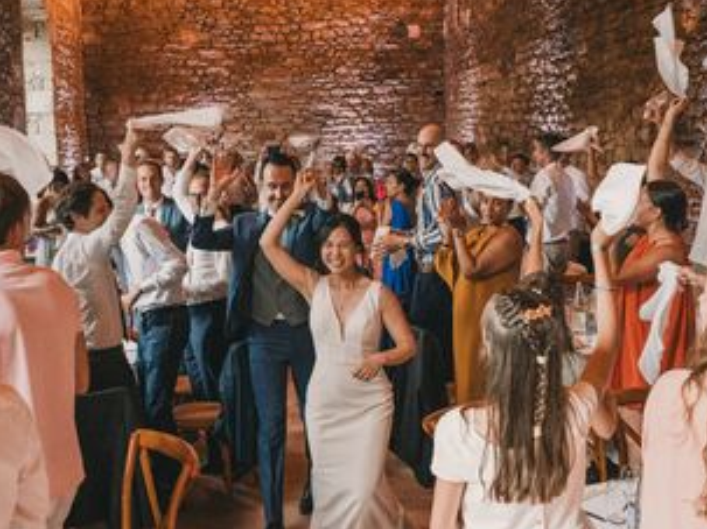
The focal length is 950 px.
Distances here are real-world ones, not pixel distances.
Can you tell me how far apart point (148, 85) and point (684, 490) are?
13.9 metres

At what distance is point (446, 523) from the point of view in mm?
1968

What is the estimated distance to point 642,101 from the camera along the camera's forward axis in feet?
25.5

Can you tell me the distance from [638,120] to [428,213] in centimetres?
297

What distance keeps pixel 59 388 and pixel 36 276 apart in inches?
12.4

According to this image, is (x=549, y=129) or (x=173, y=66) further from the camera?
(x=173, y=66)

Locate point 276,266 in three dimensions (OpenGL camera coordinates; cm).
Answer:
(-28, -1, -352)

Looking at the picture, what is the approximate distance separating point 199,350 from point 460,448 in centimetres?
319

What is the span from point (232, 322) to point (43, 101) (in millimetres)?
8959

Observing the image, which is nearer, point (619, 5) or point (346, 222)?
point (346, 222)

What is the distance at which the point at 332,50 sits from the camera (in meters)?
14.8

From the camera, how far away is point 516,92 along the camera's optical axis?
37.7 ft

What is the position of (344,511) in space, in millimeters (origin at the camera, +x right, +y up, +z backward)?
(-34, -905, -3477)

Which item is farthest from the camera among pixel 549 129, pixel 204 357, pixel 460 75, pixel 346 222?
pixel 460 75

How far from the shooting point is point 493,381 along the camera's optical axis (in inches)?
72.8

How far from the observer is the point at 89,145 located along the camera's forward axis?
14687 mm

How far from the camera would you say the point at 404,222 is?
713cm

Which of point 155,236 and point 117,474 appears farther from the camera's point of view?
point 155,236

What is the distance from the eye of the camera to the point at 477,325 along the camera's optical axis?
15.1 feet

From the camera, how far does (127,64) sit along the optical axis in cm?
1455

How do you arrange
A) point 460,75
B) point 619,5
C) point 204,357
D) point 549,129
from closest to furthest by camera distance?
point 204,357 < point 619,5 < point 549,129 < point 460,75

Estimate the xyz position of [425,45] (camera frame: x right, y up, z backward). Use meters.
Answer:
(1.14, 3.45, -15.00)

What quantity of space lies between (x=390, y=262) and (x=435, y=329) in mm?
692
